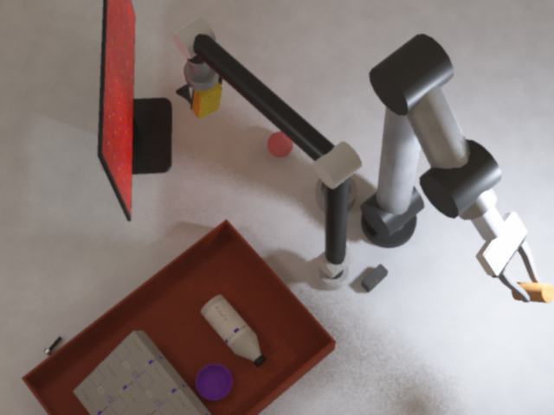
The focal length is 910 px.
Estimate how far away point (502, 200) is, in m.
2.287
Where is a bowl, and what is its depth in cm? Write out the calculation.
Pixel: (213, 381)
Opposite edges: (196, 382), (231, 382)
Apparent size = 231 - 196 = 35 px
Actual size ≈ 8.3 cm
Depth = focal length · actual size / apparent size = 910 · 8.3 / 35 = 215.8 cm
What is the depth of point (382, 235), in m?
2.183
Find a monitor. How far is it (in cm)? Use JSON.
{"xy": [119, 110], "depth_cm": 205.1}
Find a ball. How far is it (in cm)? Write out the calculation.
Pixel: (280, 144)
Opposite edges: (269, 136), (288, 153)
Apparent size = √((288 - 269)² + (153 - 136)²) = 25 px
Actual size ≈ 6.4 cm
Depth = focal length · actual size / apparent size = 910 · 6.4 / 25 = 233.0 cm
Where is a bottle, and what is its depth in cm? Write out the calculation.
Pixel: (233, 329)
Opposite edges: (209, 301), (262, 363)
Apparent size = √((262 - 209)² + (363 - 301)²) = 82 px
Actual size ≈ 19.2 cm
Depth = focal length · actual size / apparent size = 910 · 19.2 / 82 = 213.1 cm
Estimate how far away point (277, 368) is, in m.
2.130
